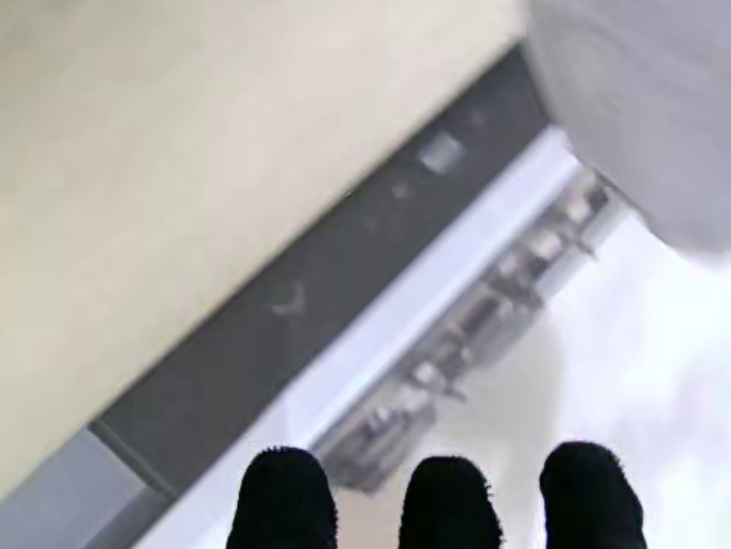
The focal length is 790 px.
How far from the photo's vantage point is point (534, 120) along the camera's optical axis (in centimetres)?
53.4

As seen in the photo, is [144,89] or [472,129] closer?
[144,89]

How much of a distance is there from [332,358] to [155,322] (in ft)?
0.312

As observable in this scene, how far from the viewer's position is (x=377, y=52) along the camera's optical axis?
42.5cm

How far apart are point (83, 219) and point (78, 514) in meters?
0.182

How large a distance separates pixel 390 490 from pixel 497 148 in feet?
0.779

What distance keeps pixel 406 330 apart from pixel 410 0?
17.8cm

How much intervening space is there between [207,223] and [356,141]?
0.110 m

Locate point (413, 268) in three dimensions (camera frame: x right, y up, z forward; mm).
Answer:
(31, 3, 486)

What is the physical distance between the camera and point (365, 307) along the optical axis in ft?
1.562

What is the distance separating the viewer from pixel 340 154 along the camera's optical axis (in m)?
0.472

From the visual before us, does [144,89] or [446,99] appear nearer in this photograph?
[144,89]

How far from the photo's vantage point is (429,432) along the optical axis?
43.2 centimetres

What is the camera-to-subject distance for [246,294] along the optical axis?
1.606 ft

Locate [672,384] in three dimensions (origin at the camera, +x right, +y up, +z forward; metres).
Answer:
(0.175, -0.062, 0.426)

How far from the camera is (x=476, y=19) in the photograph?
0.483 m

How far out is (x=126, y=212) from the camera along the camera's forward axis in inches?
14.09

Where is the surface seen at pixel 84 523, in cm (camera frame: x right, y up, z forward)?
(-14.4, -13.2, 43.5)

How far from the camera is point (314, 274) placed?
0.492 metres

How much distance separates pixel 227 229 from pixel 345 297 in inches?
3.30
